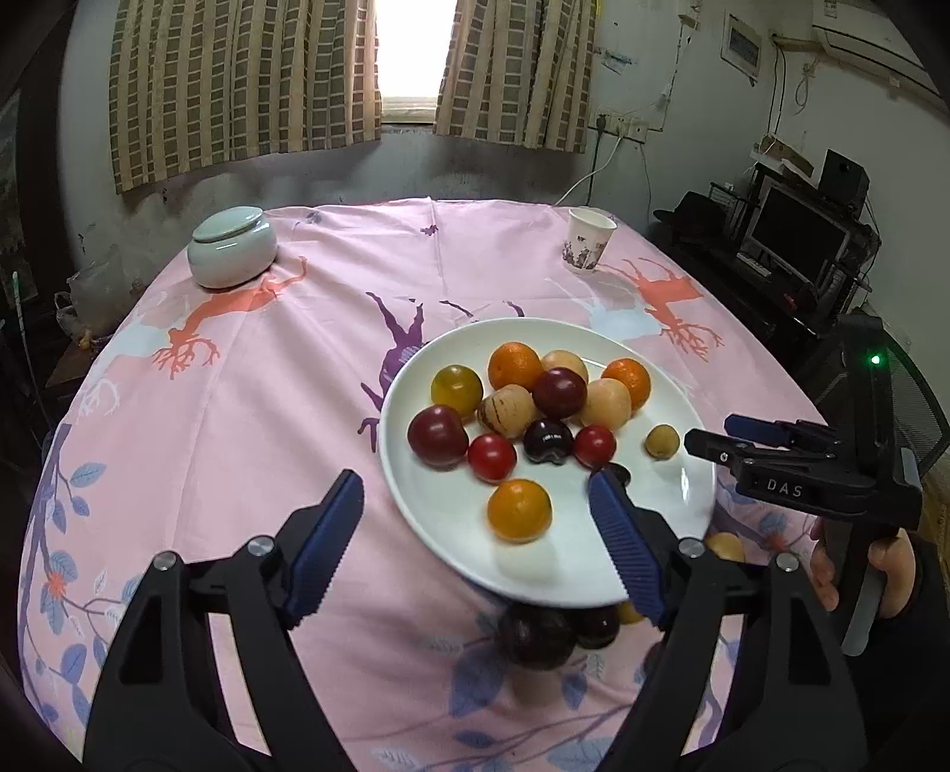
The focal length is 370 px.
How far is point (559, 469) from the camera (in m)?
0.26
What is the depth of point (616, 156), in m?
1.05
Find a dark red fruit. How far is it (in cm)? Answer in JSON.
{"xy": [437, 435], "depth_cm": 22.7}
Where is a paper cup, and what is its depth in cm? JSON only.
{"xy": [592, 228], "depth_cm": 44.6}
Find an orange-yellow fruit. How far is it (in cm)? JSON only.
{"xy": [512, 363], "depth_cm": 27.8}
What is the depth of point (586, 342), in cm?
33.9
